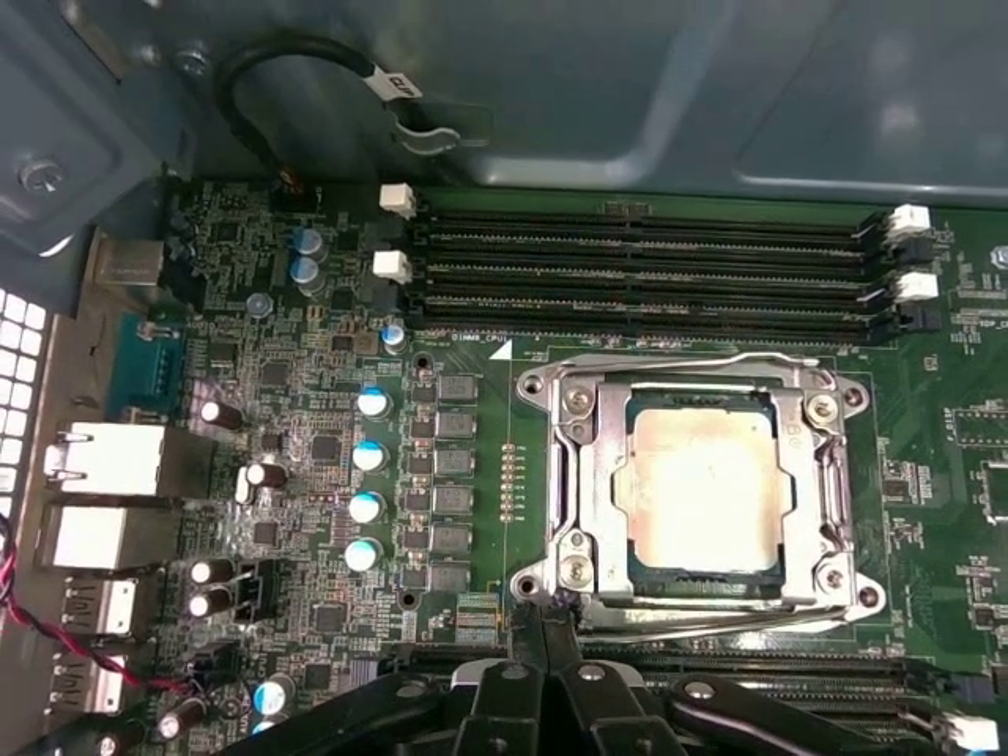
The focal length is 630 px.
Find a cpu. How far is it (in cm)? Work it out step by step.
Pixel: (701, 493)
Endpoints: (611, 490), (789, 490)
Span in the image = 789 - 611 = 178 px
True span ~ 5.0 cm
Depth = focal length * true span / span in the image = 630 * 5.0 / 178 = 17.7 cm
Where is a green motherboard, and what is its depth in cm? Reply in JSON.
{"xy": [317, 363], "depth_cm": 18.4}
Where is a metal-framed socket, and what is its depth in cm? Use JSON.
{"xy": [575, 474], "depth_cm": 17.4}
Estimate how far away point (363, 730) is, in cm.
9.2
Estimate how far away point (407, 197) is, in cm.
17.6
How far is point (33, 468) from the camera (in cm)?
14.2
